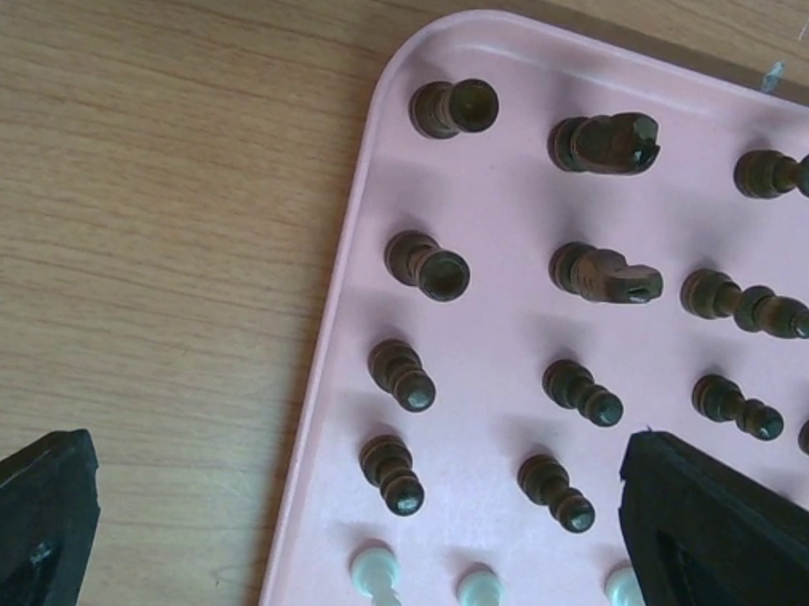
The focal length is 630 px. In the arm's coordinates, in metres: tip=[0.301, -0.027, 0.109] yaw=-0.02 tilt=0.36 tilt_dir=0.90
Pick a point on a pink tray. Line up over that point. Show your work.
Pink tray: at (486, 194)
Where the gripper would land: (287, 313)
Gap right in the image ≈ 0.061 m
Gap up in the image ≈ 0.034 m
Image right, in the arm's axes = (cos(yaw), sin(yaw)) = (cos(-0.02), sin(-0.02)) = (1.000, -0.020)
Image up, in the arm's axes = (-sin(yaw), cos(yaw)) = (0.020, 1.000)
Move = gap right × image right + gap up × image up = 0.061 × (1.000, -0.020) + 0.034 × (0.020, 1.000) = (0.062, 0.033) m
New position = tip + move = (0.301, -0.027) + (0.062, 0.033) = (0.363, 0.006) m
Distance to move = √(0.062² + 0.033²) = 0.070 m
Lined up to begin with (within 0.02 m)? 0.070 ≥ 0.02, so no
